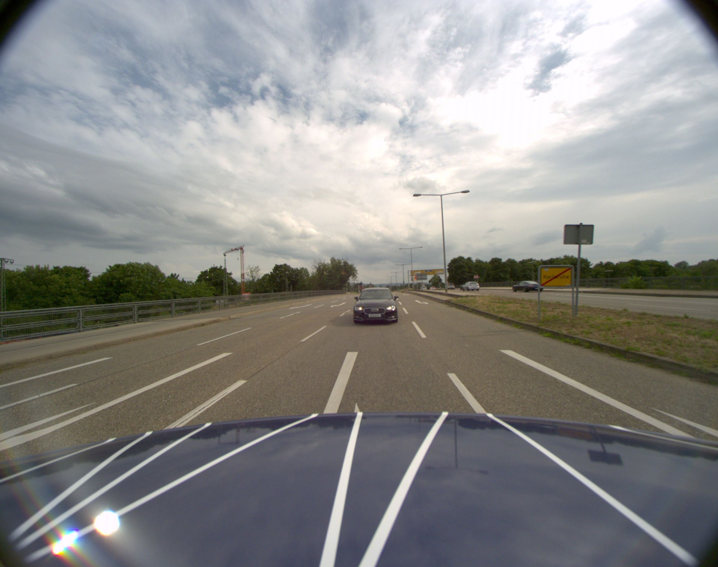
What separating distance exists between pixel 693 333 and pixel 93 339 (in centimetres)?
1736

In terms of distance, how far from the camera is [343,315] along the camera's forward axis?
46.1ft

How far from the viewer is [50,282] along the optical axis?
58.0m

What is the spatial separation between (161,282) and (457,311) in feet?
271

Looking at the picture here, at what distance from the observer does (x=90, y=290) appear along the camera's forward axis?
63.7m

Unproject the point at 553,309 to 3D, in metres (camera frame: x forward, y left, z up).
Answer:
(10.03, -7.69, -0.92)

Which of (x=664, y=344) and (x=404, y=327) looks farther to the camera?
(x=404, y=327)

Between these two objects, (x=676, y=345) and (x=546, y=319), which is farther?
(x=546, y=319)

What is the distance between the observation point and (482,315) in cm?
1120

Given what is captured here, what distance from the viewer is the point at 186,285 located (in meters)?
73.0

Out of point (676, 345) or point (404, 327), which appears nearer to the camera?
point (676, 345)

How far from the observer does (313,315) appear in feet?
48.2

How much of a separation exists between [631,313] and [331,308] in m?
15.1

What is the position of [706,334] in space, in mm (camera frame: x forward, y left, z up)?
(5322, -7310, -1020)

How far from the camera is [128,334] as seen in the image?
1008 cm

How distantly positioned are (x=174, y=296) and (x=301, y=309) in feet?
210

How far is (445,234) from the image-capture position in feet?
83.7

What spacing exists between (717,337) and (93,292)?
91338mm

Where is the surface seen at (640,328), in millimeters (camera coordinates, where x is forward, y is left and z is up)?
(6337, -7048, -1051)

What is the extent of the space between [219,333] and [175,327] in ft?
9.59

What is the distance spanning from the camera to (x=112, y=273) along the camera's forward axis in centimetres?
6468

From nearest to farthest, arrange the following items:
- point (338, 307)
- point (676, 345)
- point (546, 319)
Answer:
point (676, 345)
point (546, 319)
point (338, 307)

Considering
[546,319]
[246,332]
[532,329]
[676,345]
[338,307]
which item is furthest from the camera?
[338,307]
